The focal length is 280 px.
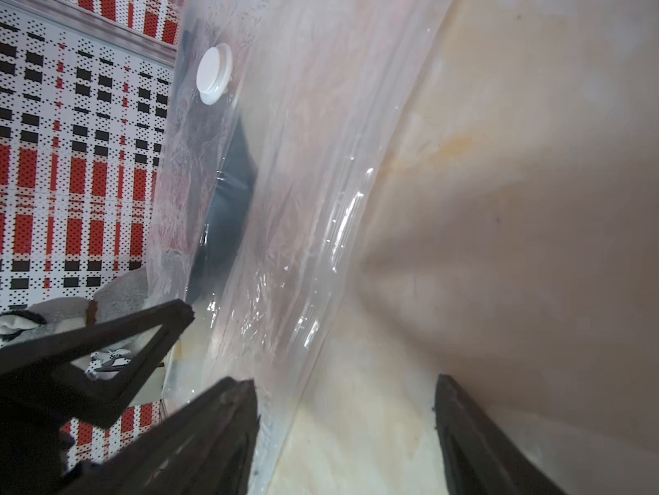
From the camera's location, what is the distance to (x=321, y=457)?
155 millimetres

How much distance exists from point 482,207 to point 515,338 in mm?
40

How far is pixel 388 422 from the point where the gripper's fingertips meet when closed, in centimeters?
3.8

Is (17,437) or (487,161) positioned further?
(17,437)

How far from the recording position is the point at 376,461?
123mm

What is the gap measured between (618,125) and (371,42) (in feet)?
0.36

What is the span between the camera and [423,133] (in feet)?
0.36

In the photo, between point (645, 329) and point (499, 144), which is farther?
point (499, 144)

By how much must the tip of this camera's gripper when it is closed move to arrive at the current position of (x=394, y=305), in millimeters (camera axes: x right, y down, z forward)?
(24, -26, 24)

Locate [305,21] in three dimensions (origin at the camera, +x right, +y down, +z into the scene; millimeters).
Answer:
(-16, -147, 193)

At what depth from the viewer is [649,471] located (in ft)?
0.19

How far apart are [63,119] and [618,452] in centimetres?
83.8

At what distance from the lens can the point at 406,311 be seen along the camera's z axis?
11.5cm

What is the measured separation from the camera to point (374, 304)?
0.13 m

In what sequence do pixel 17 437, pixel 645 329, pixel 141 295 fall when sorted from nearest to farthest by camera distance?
1. pixel 645 329
2. pixel 17 437
3. pixel 141 295

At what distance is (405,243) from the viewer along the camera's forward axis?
11.6cm

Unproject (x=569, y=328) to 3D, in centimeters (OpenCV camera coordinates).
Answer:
(6.5, 2.0, 7.2)

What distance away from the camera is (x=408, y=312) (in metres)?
0.11

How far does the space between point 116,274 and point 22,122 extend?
0.31 metres

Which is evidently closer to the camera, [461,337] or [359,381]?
[461,337]

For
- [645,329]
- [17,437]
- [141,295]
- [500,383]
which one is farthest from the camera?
[141,295]

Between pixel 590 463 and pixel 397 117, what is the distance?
12.3 cm

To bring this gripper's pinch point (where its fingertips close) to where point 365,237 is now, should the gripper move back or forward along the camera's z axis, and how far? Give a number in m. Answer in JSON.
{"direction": "forward", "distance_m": 0.040}

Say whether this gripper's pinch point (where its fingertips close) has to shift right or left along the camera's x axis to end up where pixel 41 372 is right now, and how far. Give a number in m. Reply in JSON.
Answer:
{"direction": "left", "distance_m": 0.148}

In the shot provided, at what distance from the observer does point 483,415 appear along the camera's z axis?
0.229ft

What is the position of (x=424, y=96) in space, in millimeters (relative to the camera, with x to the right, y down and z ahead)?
(39, -58, 111)
